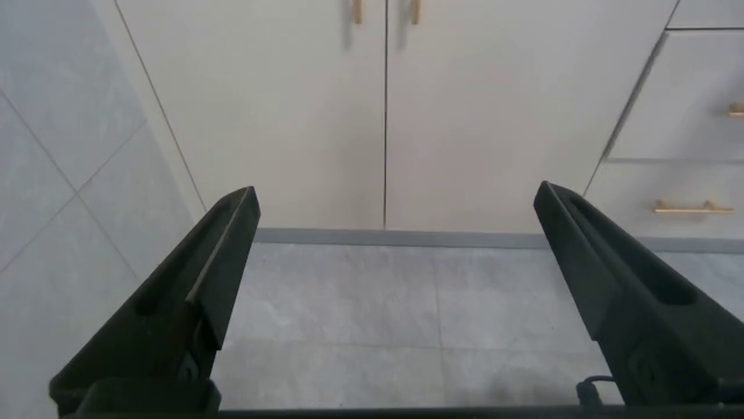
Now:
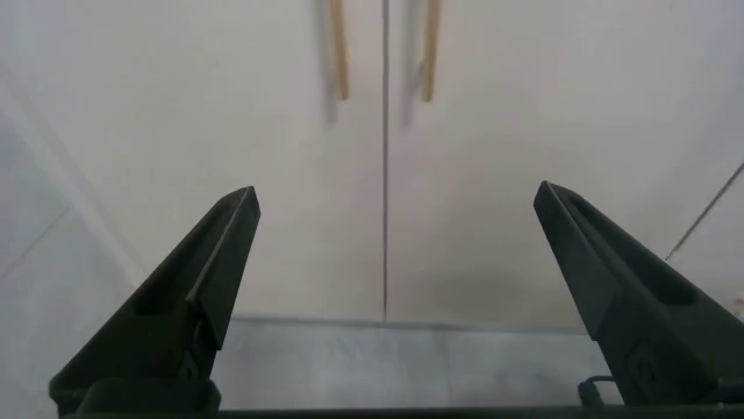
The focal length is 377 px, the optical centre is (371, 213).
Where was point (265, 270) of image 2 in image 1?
[292, 176]
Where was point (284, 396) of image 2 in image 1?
[302, 292]
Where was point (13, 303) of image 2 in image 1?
[114, 180]
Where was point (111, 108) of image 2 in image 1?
[195, 32]
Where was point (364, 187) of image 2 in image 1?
[370, 97]
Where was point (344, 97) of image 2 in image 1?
[358, 21]
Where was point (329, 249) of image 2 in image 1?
[343, 154]
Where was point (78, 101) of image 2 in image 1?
[172, 27]
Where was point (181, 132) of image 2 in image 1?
[243, 51]
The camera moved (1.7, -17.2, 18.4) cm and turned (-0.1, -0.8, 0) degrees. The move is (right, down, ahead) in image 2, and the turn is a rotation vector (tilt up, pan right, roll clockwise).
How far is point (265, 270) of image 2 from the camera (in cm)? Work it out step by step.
In image 1: (292, 176)
Lens distortion: small
Corrected for the turn = (292, 176) rotated by (0.1, 0.8, 0) degrees = (297, 175)
Disparity in y = 175 - 270 = -95 px
Pixels from centre = 175 - 213 = -38 px
Depth = (focal length * move down - pixels from centre * move ahead) / disparity = (377 * (-17.2) - (-38) * 18.4) / (-95) = (-6484.4 - (-699.2)) / (-95) = -5785.2 / (-95) = 60.9 cm
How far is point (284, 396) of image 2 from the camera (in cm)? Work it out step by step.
In image 1: (302, 292)
Lens distortion: small
Corrected for the turn = (302, 292) rotated by (0.1, 0.8, 0) degrees = (307, 291)
Disparity in y = 291 - 396 = -105 px
Pixels from centre = 291 - 213 = 78 px
Depth = (focal length * move down - pixels from centre * move ahead) / disparity = (377 * (-17.2) - 78 * 18.4) / (-105) = (-6484.4 - 1435.2) / (-105) = -7919.6 / (-105) = 75.4 cm
